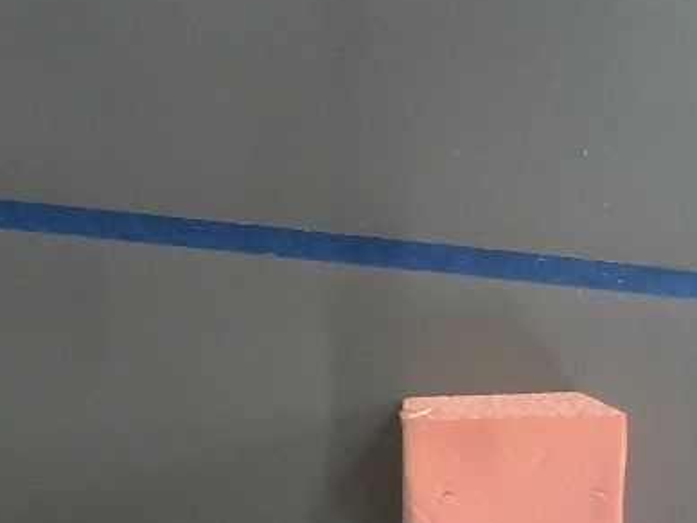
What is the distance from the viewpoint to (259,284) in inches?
10.34

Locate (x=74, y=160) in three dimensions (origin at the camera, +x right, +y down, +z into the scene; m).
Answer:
(-0.085, -0.031, 0.268)

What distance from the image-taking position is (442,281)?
260 mm

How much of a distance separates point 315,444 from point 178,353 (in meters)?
0.05

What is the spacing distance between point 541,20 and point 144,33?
125 millimetres

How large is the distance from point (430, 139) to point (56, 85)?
0.12 m

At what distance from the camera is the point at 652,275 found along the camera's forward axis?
25.9 cm

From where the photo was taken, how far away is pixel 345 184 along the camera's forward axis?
26.3 cm

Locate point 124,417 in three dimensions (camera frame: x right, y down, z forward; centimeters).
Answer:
(-6.9, 4.9, 26.3)

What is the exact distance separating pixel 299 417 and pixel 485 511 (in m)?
0.08

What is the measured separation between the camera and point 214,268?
0.26m

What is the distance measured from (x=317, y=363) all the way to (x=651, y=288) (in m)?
0.11

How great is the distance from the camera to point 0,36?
272 mm

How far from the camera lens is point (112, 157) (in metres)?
0.27

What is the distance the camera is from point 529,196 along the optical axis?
26.0 cm

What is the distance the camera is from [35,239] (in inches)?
10.53

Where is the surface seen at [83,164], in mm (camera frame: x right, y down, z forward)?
(-82, -30, 268)

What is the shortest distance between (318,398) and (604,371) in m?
0.09
